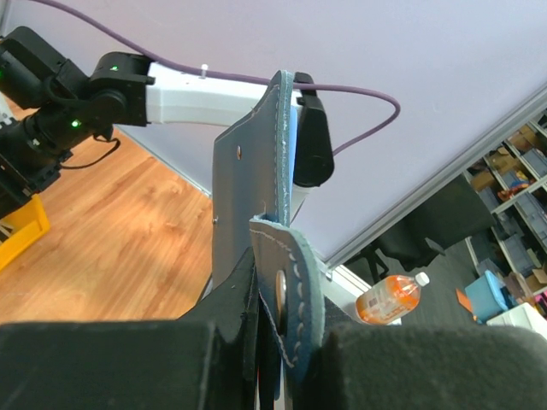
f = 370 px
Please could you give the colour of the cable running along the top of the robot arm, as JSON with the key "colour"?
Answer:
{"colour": "purple"}
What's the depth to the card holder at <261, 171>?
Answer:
Approx. 0.132 metres.
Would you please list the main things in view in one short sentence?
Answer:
A gripper holds a stitched, wallet-like item, with a robot arm, a wooden surface, a bottle, a chair and shelves behind it.
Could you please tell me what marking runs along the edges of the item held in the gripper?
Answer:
A line of pale stitching
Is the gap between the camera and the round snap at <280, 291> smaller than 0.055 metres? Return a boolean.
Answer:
False
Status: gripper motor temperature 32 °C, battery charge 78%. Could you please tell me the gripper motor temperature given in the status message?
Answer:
32 °C
